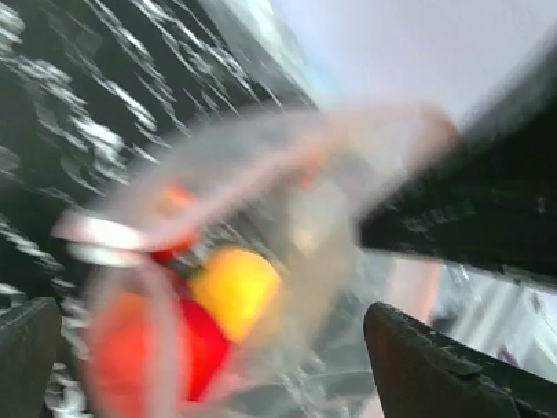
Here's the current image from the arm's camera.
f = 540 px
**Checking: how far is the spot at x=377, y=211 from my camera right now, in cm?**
18.5 centimeters

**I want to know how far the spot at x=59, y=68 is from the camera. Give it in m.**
0.499 meters

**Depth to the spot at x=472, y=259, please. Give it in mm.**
178 millimeters

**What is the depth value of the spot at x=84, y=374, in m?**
0.387 meters

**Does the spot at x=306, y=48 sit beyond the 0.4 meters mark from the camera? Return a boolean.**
True

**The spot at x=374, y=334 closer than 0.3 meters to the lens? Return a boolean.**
True

